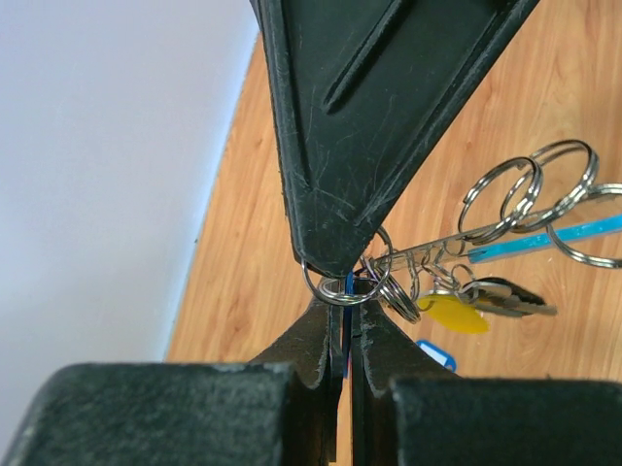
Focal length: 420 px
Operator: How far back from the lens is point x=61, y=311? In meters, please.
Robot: It's 0.623 m away.
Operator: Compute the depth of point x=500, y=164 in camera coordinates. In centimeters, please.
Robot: It's about 40.5 cm away.
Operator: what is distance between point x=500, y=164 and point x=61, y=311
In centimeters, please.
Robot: I get 60.9 cm.
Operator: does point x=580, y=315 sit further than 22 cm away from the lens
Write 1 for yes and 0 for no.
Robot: 1
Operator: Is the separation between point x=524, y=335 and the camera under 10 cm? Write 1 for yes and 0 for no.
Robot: 0
